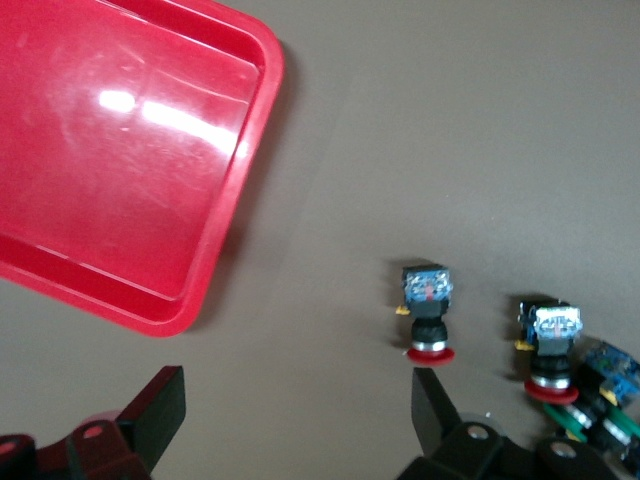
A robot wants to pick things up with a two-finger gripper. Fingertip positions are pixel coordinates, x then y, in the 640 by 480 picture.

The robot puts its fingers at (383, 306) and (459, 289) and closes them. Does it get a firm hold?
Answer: Yes

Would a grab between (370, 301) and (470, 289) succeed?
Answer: Yes

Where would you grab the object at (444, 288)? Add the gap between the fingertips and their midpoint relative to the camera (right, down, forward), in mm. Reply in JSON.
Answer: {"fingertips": [[383, 313], [457, 307]], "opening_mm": 62, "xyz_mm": [82, 56, 328]}

